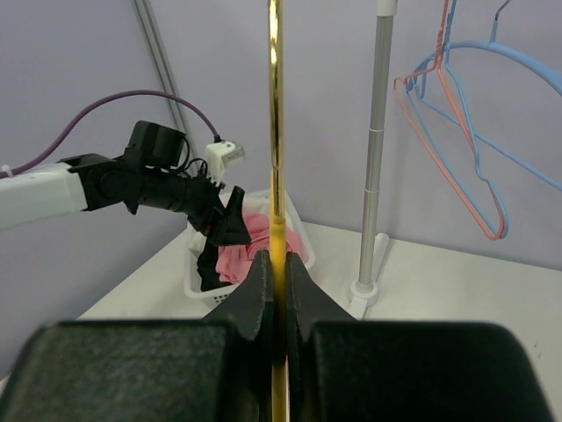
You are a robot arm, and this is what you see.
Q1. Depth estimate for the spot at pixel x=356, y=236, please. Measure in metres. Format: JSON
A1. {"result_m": 0.875}

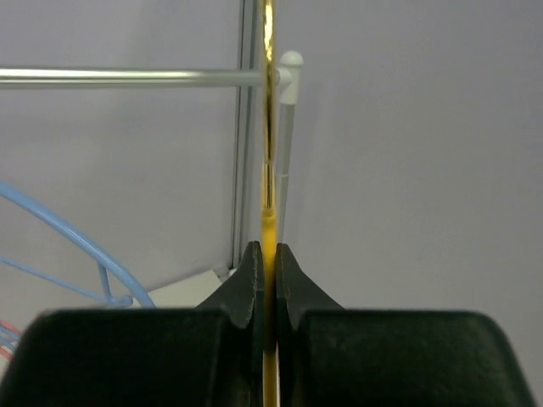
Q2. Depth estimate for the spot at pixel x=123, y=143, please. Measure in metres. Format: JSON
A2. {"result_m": 0.573}

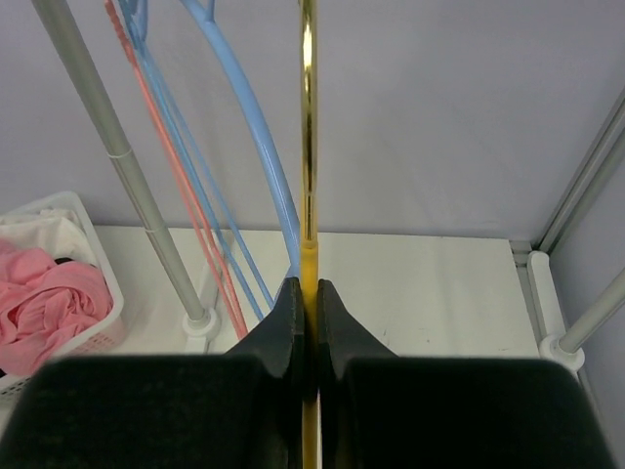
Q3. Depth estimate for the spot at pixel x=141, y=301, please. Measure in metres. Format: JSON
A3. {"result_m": 0.669}

